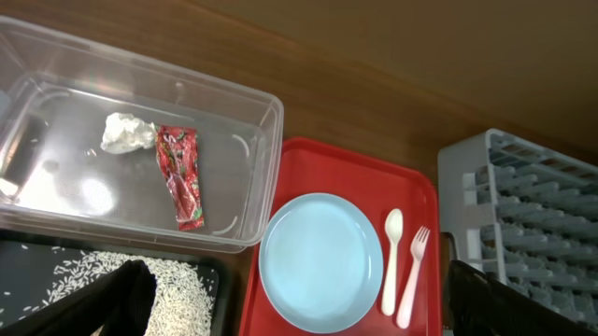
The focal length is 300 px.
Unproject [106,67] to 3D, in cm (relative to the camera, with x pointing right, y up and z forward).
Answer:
(-22.3, 11.7, 34.7)

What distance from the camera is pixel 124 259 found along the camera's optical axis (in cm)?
35.1

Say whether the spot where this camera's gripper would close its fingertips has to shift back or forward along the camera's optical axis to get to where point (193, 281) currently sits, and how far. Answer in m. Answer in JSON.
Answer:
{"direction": "forward", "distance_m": 0.274}

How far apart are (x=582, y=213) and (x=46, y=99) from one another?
0.95 metres

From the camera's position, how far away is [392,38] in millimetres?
514

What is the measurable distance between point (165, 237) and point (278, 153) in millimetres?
170

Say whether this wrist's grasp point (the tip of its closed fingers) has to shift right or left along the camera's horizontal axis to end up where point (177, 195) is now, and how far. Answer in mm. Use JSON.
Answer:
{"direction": "left", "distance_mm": 151}

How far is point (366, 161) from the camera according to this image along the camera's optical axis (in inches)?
19.75

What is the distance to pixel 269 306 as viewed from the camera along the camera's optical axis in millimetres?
388

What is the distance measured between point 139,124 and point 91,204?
11.1 cm

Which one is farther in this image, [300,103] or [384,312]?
[300,103]

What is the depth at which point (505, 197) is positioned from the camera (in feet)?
1.82

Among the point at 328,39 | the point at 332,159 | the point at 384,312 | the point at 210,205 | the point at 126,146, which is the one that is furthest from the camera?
the point at 328,39

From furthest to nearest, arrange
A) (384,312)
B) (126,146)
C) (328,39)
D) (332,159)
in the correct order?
1. (328,39)
2. (332,159)
3. (384,312)
4. (126,146)

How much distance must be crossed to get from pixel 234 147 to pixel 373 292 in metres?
0.29

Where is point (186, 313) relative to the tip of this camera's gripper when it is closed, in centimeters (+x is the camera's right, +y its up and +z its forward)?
(-13.2, -13.6, 25.8)

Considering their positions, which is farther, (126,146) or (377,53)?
(377,53)

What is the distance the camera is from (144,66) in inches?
13.37

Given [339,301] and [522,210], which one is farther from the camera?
[522,210]

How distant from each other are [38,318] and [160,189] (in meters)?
0.35

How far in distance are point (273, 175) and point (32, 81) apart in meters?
0.32

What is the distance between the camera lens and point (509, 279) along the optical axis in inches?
20.61

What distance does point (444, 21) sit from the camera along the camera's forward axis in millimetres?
470

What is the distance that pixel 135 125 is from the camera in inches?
14.09

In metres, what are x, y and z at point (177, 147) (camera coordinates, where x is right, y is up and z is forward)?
(-0.158, 0.027, 0.393)

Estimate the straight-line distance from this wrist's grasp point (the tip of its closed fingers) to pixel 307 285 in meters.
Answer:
0.34

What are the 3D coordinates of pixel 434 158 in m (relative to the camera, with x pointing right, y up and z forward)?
(0.254, 0.020, 0.571)
